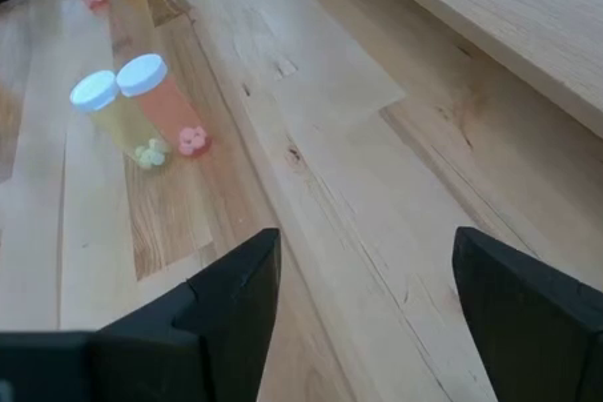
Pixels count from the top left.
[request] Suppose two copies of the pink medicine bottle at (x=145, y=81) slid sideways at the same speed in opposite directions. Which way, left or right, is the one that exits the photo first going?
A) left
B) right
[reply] A) left
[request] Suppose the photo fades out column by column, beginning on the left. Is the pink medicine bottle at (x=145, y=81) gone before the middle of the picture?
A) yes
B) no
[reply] A) yes
